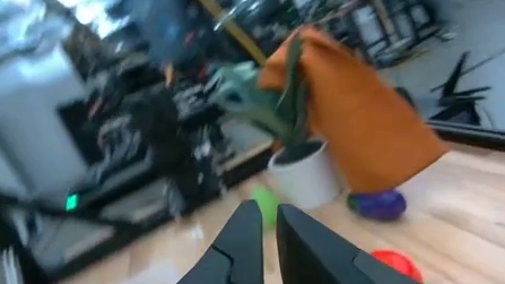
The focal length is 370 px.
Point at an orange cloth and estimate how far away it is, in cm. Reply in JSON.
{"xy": [384, 146], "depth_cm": 45.0}
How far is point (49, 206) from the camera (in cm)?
71.8
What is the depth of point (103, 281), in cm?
65.2
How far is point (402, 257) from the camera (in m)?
0.309
